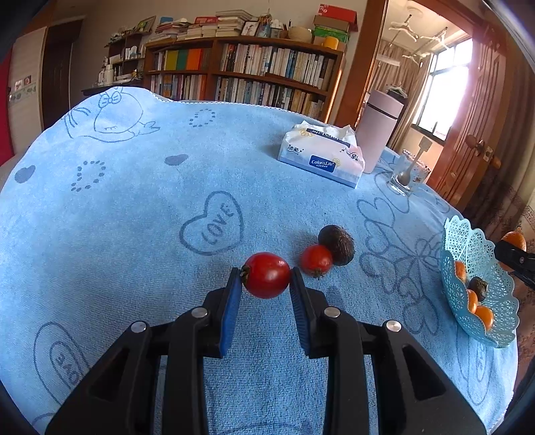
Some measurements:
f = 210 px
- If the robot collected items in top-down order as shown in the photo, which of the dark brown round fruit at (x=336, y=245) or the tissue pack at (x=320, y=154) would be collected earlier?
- The tissue pack
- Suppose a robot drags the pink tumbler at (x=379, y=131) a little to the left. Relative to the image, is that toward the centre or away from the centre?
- Toward the centre
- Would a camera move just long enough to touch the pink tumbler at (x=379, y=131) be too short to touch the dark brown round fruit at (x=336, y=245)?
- No
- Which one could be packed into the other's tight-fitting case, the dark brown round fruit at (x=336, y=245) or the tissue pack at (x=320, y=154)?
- The dark brown round fruit
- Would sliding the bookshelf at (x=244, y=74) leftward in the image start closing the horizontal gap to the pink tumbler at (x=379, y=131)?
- No
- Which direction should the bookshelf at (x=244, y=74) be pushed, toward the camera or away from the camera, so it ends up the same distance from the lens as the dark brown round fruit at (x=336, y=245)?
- Toward the camera
